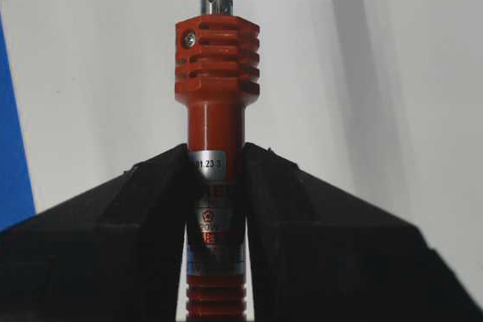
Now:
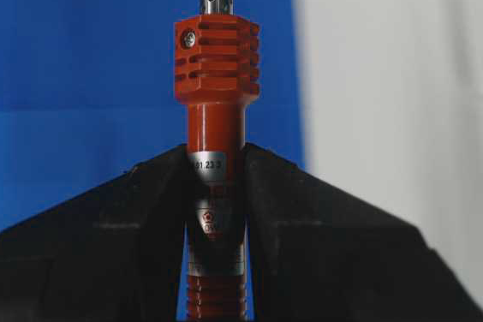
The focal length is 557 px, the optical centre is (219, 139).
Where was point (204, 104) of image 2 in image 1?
moved
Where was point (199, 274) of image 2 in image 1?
moved
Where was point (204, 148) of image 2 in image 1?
moved
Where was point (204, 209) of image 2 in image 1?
moved
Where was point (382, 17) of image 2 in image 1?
out of view
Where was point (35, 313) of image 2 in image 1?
on the gripper
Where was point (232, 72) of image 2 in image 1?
moved
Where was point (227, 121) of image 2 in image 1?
moved
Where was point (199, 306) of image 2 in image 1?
moved
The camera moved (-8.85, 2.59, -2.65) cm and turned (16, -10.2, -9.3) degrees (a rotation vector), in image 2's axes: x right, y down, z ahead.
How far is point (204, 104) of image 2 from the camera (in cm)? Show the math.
Match in image 1: it moved, so can't triangulate
Depth ≈ 15.0 cm
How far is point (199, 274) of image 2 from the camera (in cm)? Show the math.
Match in image 1: it moved, so can't triangulate
Depth ≈ 14.5 cm
